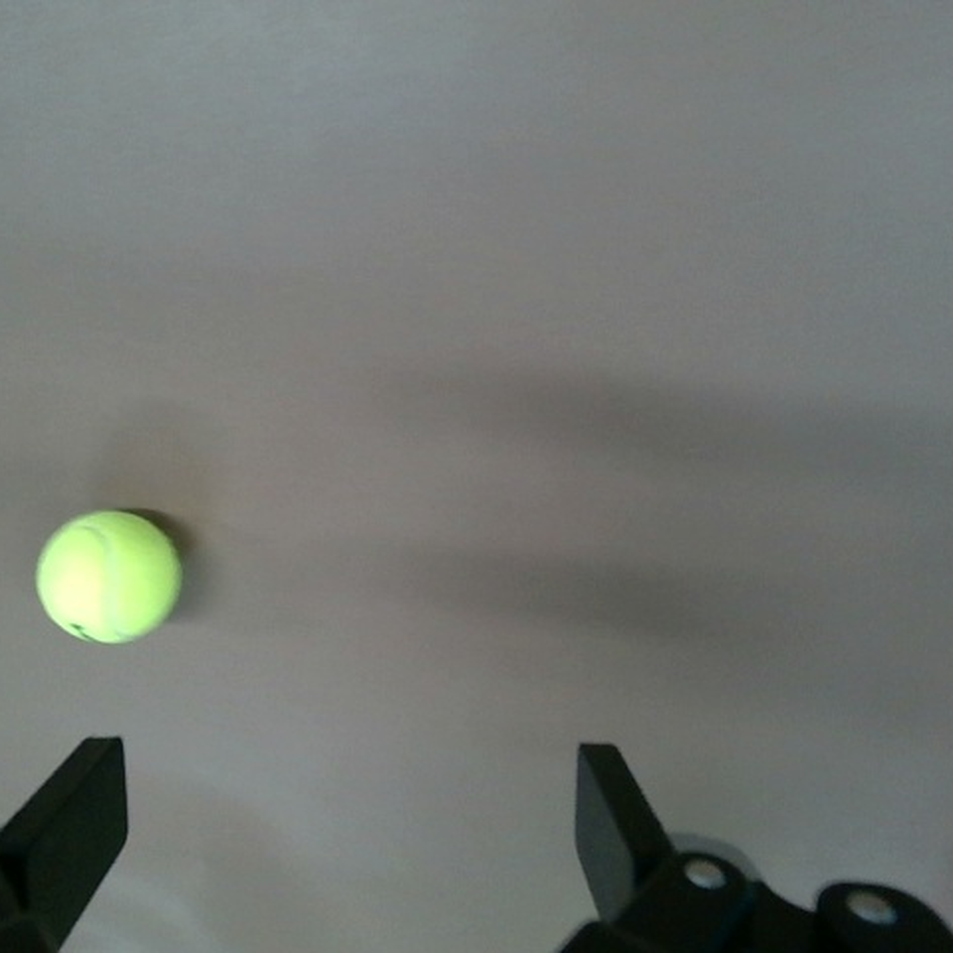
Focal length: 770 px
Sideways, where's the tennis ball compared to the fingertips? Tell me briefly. Should be 12.9 centimetres left.
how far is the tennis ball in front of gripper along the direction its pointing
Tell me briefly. About 20.3 centimetres, forward only.
